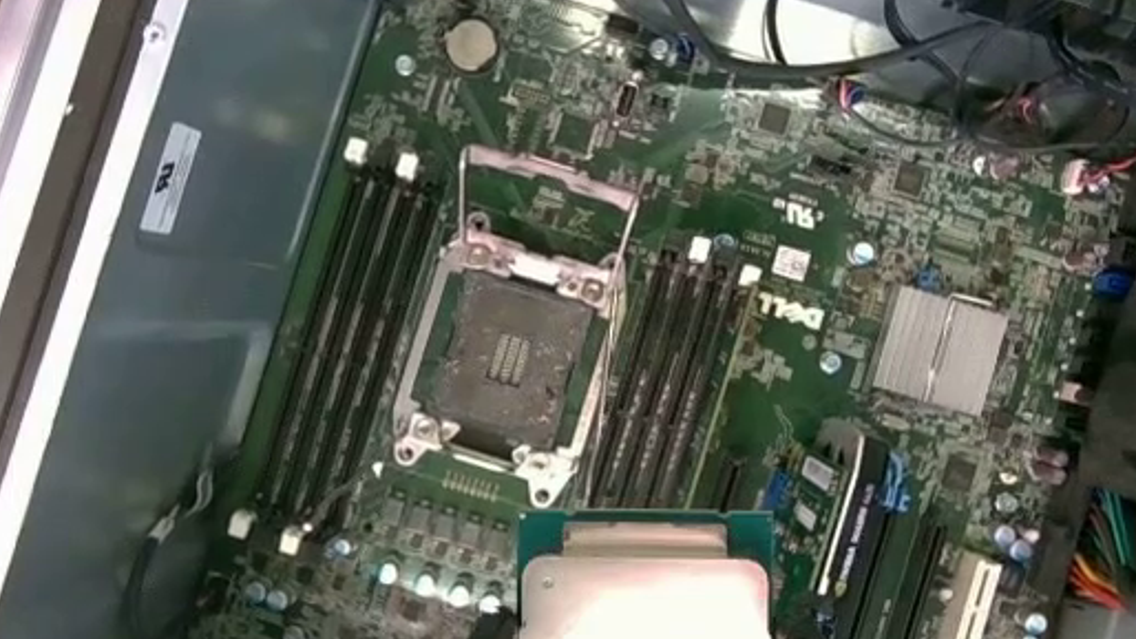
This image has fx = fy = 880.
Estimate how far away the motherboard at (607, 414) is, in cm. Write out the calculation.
True size ≈ 30.7 cm
Endpoints: (284, 319), (1041, 543)
Size in the image = √((1041 − 284)² + (543 − 319)²) = 789 px
Depth = focal length × true size / size in the image = 880 × 30.7 / 789 = 34.2 cm
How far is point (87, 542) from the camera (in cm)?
24.7
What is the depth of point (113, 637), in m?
0.28
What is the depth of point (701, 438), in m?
0.34
